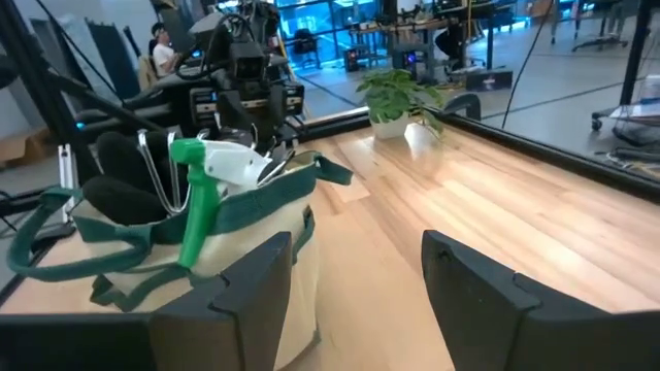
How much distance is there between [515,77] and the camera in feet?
13.495

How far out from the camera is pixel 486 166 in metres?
0.499

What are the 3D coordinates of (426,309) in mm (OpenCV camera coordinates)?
(84, 102, 281)

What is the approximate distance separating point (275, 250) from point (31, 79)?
71.4 centimetres

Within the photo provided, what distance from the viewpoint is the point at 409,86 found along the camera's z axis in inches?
24.91

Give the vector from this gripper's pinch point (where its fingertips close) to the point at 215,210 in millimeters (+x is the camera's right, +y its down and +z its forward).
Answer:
(-77, -5, 89)

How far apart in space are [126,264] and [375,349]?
0.183 meters

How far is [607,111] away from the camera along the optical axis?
246.9 cm

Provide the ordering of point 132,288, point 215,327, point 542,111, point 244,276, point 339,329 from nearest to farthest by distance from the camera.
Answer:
point 215,327, point 244,276, point 132,288, point 339,329, point 542,111

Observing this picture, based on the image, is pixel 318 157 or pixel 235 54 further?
pixel 235 54

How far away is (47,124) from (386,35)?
5292mm

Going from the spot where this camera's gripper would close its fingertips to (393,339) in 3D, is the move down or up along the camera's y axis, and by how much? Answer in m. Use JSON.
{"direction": "down", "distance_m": 0.099}

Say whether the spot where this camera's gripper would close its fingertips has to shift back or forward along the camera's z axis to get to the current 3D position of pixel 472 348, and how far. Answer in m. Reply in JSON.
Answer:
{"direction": "back", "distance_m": 0.032}

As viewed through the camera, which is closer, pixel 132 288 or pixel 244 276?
pixel 244 276

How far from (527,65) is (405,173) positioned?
5342 mm

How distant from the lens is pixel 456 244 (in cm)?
9.3

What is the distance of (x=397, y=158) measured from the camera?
58.2 cm

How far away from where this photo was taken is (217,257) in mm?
187

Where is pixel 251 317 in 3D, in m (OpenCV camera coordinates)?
(-0.015, 0.025, 0.064)

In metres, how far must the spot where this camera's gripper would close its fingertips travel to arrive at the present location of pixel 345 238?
0.284

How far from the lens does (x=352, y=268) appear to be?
13.48 inches

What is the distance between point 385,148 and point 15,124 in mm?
5620

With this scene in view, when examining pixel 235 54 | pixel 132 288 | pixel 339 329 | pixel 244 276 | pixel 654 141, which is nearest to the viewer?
pixel 244 276

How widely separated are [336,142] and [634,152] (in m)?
2.341

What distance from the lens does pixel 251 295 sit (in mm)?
64

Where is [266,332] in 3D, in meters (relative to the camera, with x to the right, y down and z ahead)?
(-0.014, 0.033, 0.076)
